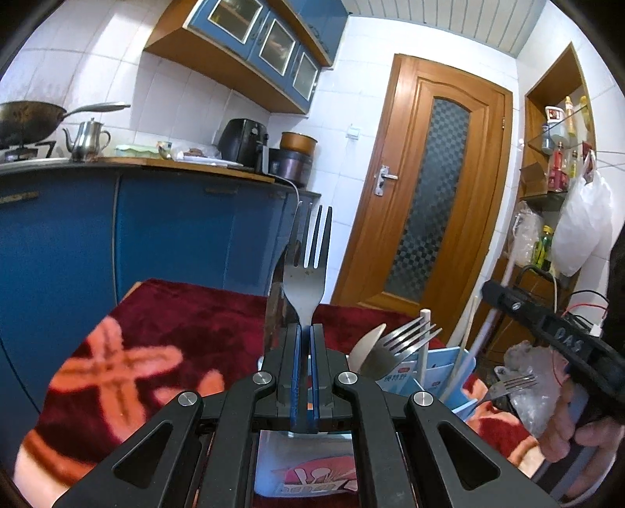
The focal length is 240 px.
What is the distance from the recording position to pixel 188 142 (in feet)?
3.33

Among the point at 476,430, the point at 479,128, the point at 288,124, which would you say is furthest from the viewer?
the point at 288,124

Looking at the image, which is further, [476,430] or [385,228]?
[385,228]

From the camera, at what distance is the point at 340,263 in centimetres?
156.2

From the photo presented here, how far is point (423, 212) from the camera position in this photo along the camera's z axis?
4.132 ft

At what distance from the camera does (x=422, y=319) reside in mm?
162

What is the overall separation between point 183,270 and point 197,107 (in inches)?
34.88

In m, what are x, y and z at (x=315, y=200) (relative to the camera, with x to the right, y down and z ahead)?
(0.053, -0.439, 1.536)

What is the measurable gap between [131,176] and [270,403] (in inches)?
23.19

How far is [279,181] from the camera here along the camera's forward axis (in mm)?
1264

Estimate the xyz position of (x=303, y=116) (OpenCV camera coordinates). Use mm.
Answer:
(-24, -1037, 1431)

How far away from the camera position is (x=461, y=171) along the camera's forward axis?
1.13 m

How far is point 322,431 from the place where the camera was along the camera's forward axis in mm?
65

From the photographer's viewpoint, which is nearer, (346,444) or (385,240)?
(346,444)

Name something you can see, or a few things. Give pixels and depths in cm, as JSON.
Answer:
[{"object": "light blue holder", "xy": [449, 371], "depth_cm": 19.3}, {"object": "upright fork", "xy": [308, 269], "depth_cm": 12.4}, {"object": "red-blanketed desk", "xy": [187, 312], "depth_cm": 31.3}]

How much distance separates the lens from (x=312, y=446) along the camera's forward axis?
9.0 centimetres

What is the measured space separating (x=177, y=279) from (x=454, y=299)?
1.48m

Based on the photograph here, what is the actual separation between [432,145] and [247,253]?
1193mm
